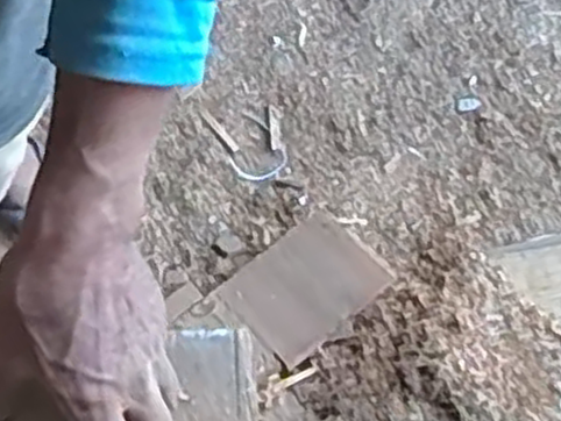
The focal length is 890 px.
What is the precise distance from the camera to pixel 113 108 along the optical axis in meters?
0.386

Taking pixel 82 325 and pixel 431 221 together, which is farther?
pixel 431 221

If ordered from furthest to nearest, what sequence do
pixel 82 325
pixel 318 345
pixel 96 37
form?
pixel 318 345 > pixel 82 325 > pixel 96 37

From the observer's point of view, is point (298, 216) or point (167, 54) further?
point (298, 216)

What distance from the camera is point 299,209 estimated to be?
1.244m

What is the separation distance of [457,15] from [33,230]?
1.064 metres

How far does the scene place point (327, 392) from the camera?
1139mm

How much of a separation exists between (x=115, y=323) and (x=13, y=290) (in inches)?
2.09

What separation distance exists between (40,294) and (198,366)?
151 millimetres

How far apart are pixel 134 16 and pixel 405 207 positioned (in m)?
0.947

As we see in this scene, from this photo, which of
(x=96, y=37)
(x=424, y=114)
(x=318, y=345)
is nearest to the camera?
(x=96, y=37)

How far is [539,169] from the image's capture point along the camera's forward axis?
132.2 cm

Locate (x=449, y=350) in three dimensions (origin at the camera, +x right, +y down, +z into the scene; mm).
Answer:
(202, 168, 1140)

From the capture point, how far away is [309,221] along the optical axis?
1.238 m

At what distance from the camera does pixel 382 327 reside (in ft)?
3.873

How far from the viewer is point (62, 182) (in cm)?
40.3

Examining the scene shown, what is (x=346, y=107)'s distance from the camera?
1308mm

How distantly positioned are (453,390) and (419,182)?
30.6 centimetres

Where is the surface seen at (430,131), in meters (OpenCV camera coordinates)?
(0.211, -0.114, 1.312)

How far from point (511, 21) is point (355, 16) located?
23.7 cm

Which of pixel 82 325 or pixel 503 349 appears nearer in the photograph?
pixel 82 325

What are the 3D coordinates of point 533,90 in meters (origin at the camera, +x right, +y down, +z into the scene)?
(0.366, -0.179, 1.356)

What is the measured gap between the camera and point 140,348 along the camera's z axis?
454 millimetres
